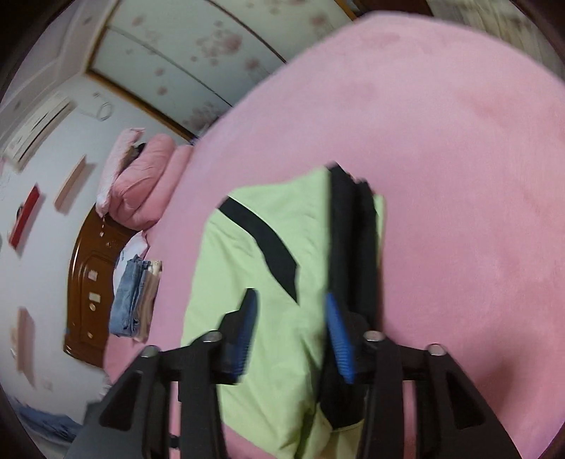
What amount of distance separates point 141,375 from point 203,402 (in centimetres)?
2.9

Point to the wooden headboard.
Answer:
(88, 282)

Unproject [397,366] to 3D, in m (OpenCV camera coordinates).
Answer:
(0.040, 0.045, 0.058)

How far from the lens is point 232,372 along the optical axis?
2.51 inches

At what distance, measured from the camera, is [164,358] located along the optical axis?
0.067m

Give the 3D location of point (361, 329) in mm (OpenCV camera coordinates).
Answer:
(34, 41, 86)

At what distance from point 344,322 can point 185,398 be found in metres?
0.072

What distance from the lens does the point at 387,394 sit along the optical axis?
47mm

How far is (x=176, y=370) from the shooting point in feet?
0.206

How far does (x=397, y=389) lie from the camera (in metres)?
0.048

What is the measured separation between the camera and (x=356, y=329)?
8.6 cm

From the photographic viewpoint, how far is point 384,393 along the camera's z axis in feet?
0.155

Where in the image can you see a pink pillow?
(141, 176)

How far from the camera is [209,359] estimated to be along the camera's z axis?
0.065m
